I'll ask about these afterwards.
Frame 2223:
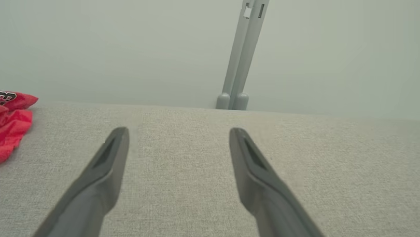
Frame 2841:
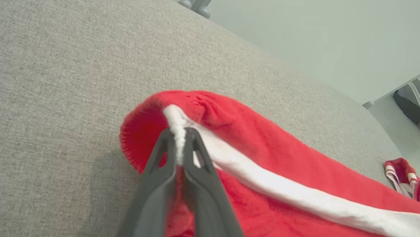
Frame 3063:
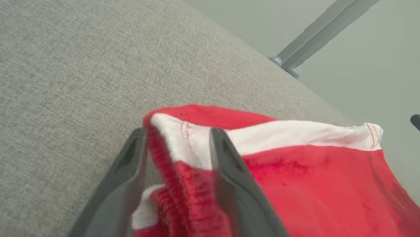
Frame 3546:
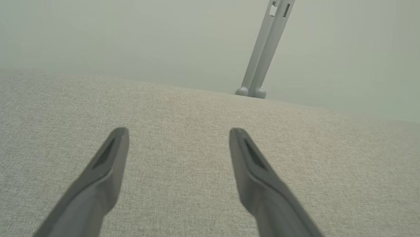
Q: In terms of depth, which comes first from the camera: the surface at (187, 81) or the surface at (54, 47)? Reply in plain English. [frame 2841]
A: Should be the surface at (54, 47).
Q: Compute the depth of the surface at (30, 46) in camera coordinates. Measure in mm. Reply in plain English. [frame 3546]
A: 622 millimeters, roughly.
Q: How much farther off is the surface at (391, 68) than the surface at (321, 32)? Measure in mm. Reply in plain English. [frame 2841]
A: The surface at (391, 68) is farther by 207 millimeters.
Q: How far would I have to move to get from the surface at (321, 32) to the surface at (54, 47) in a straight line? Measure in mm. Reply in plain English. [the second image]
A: The distance is about 844 millimeters.
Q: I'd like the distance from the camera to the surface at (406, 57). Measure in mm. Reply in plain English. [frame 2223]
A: Depth: 871 millimeters.
